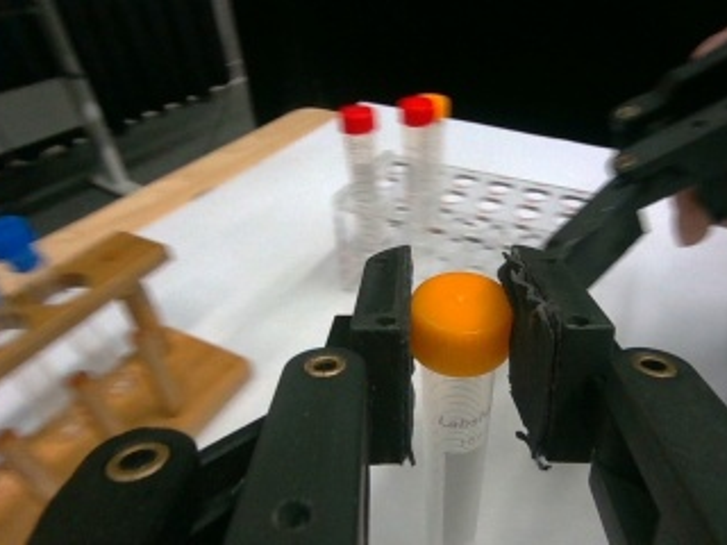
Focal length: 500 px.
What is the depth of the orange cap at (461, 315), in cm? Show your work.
Physical size ≈ 1.9 cm
Edges: (461, 273), (461, 375)
Size in pixels = 375 - 273 = 102 px
Depth = focal length · physical size / size in pixels = 500 · 1.9 / 102 = 9.3 cm
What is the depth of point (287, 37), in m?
1.389
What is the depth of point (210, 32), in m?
2.314
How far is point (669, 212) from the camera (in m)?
0.427
